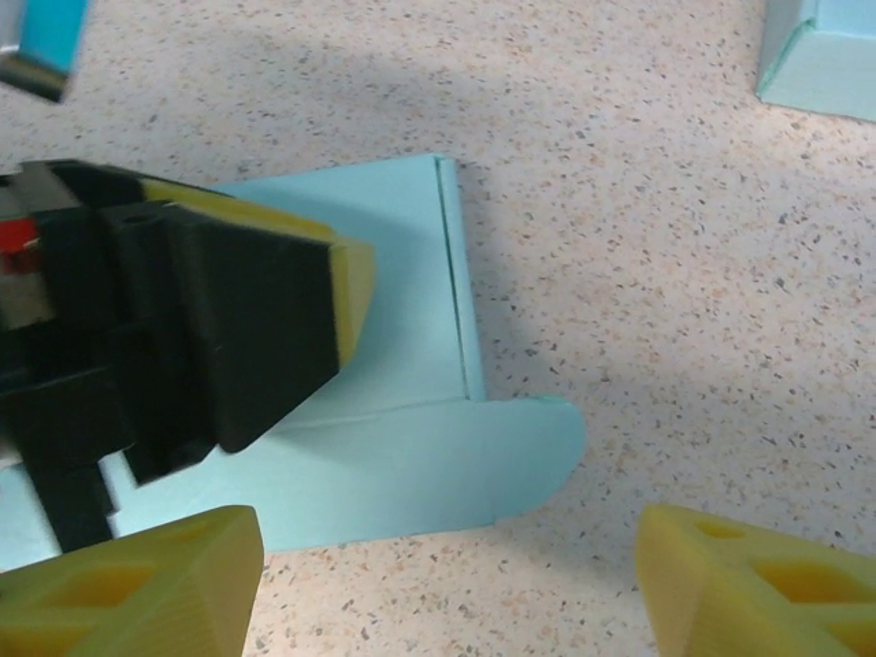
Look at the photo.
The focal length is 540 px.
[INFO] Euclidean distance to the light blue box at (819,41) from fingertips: 10.1in
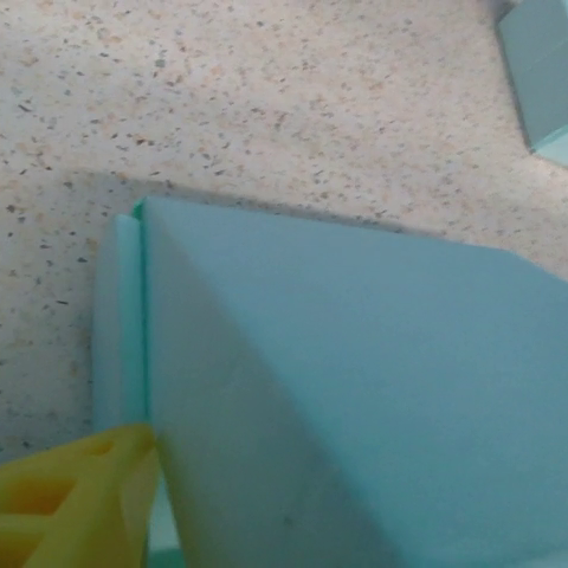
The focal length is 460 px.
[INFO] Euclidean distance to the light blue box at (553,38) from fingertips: 12.6in
